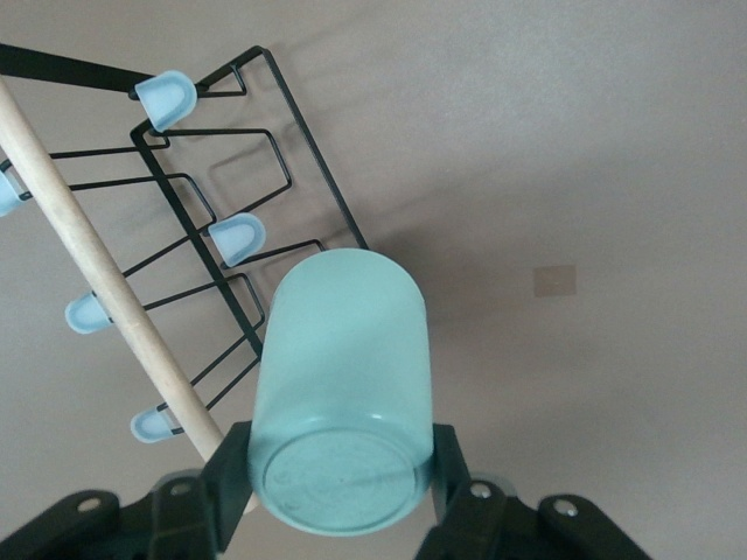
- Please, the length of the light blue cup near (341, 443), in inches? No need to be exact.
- 4 inches.
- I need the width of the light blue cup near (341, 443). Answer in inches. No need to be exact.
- 2 inches.
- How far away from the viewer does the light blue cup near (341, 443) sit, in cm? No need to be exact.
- 13 centimetres.
